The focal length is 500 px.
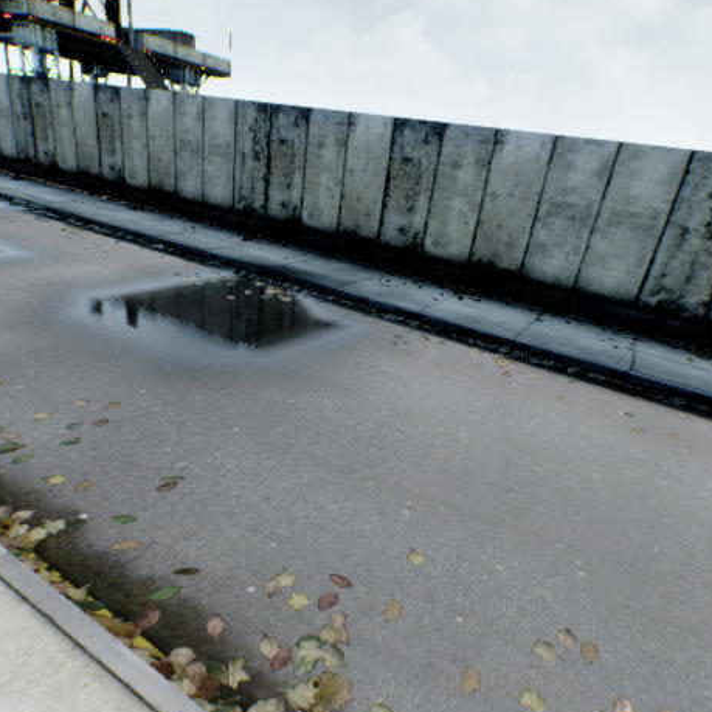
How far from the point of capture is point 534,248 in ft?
36.2

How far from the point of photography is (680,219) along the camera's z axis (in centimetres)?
959

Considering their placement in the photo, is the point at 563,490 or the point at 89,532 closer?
the point at 89,532

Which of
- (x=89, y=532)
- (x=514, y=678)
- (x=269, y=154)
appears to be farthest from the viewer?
(x=269, y=154)

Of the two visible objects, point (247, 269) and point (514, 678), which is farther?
point (247, 269)

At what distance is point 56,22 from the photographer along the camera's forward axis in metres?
25.7

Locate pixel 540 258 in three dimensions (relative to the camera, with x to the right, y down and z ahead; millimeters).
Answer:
(4035, -2102, 11010)

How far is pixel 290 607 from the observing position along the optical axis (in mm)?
3150

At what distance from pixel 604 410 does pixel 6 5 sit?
32.6 meters

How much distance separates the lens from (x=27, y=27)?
986 inches

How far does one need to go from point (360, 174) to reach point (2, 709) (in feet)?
40.3

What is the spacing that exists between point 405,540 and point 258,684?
1.60 meters

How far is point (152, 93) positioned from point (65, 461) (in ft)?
48.2

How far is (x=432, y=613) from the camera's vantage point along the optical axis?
3255 millimetres

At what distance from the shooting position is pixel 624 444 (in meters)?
5.99

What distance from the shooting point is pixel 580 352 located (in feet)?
28.0

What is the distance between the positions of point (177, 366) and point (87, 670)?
4.25m

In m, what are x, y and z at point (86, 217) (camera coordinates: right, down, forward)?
(-7.39, -3.73, 13.88)

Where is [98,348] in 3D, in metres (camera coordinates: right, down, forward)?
(-3.36, -0.08, 6.50)

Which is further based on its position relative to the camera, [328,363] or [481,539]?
[328,363]

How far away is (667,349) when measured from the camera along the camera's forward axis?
9.48 meters

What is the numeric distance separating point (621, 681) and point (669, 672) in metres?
0.38

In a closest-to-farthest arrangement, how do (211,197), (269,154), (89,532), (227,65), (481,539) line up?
1. (89,532)
2. (481,539)
3. (269,154)
4. (211,197)
5. (227,65)
